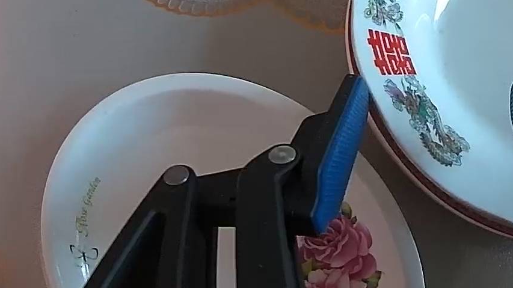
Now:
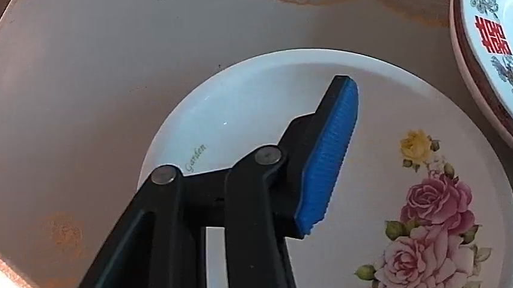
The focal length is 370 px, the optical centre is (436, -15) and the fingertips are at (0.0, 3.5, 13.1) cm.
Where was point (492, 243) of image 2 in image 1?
out of view
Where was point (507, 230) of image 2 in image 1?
[407, 281]
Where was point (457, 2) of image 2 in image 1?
[350, 12]
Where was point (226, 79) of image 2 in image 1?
[109, 107]
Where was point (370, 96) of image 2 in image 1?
[246, 124]
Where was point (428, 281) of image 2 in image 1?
out of view
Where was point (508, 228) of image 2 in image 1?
[408, 279]
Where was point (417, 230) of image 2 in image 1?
[315, 274]
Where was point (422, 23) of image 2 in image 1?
[324, 32]
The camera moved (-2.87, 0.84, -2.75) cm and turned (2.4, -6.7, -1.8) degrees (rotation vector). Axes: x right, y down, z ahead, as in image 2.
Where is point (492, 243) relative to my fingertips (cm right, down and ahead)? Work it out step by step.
In image 1: out of view, so can't triangulate
Depth by eye ≈ 11.5 cm
Right of the camera ≈ 2.1 cm
Down from the camera ≈ 9.8 cm
From the fingertips = (right, down, depth) − fingertips = (2.1, 9.8, 11.5) − (0.0, 3.5, 13.1) = (2.1, 6.3, -1.6) cm
Would closing now pinch that exact spot? no
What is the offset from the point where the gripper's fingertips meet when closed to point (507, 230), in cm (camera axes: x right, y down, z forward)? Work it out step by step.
In image 1: (407, 281)
Lens distortion: too large to triangulate
Depth by eye ≈ 11.5 cm
Right of the camera ≈ 2.6 cm
Down from the camera ≈ 9.2 cm
From the fingertips = (right, down, depth) − fingertips = (2.6, 9.2, 11.5) − (0.0, 3.5, 13.1) = (2.6, 5.7, -1.6) cm
Would closing now pinch that exact spot? no
